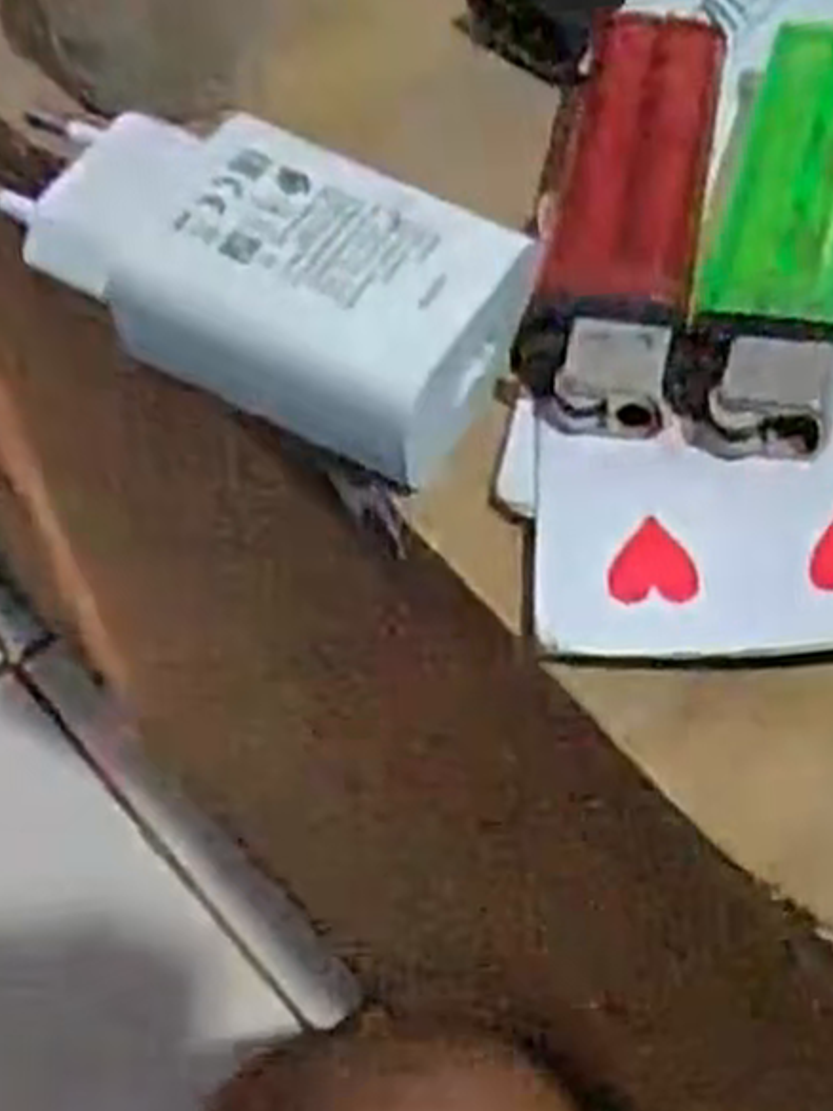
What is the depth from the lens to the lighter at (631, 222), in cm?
24.0
